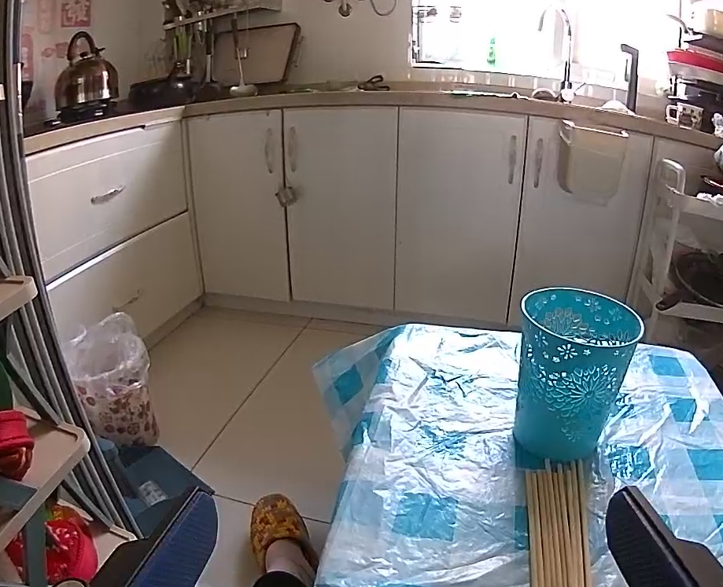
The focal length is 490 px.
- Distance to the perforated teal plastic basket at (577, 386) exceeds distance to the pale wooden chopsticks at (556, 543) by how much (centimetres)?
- 5.6 cm
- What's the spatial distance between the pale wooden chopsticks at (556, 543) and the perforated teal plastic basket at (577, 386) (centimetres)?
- 15.0 cm
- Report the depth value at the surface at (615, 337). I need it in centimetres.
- 47.5 cm
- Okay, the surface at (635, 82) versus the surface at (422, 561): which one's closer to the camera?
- The surface at (422, 561)
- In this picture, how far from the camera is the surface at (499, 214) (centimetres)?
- 137.8 cm
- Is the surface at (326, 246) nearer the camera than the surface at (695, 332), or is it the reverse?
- The surface at (695, 332)
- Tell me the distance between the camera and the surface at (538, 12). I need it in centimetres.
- 159.4 cm
